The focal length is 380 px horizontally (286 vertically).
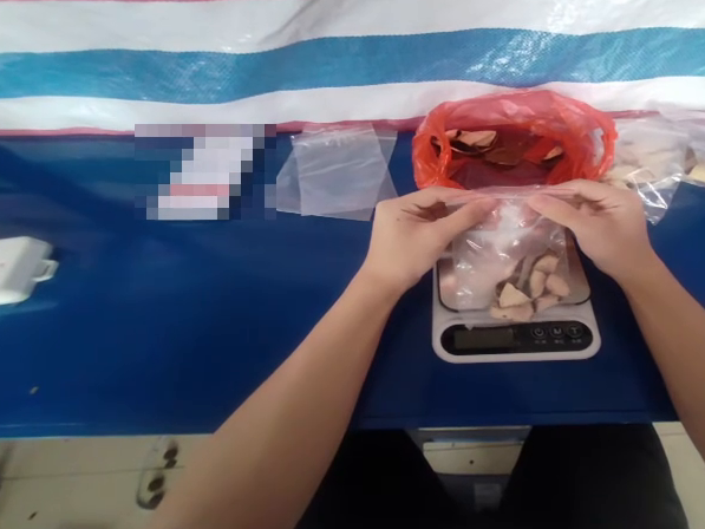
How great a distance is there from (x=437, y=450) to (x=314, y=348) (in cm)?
82.3

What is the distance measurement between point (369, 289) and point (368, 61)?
30.4 centimetres

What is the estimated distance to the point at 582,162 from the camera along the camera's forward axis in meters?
0.33

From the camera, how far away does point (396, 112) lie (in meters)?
0.42

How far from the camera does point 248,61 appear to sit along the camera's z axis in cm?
36.0

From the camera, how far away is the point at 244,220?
0.50m

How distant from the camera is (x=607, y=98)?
0.33m

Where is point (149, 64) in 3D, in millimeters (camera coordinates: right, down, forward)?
(-197, -261, 395)

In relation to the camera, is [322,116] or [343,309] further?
[322,116]

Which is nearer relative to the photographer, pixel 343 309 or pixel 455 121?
pixel 343 309

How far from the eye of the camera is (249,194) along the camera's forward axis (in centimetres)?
48.7

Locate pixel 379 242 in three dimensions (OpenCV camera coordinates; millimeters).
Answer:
(20, -22, 292)

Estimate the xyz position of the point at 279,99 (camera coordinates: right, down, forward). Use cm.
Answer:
(-8.7, -25.3, 43.6)

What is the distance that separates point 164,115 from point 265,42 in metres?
0.22

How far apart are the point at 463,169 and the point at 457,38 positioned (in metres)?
0.18

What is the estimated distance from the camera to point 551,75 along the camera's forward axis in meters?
0.31

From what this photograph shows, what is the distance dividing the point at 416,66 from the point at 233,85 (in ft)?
0.63

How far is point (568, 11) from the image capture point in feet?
0.79

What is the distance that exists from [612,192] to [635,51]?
22.7 cm

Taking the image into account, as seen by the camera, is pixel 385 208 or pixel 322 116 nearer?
pixel 385 208

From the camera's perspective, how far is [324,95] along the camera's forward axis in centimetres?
42.1
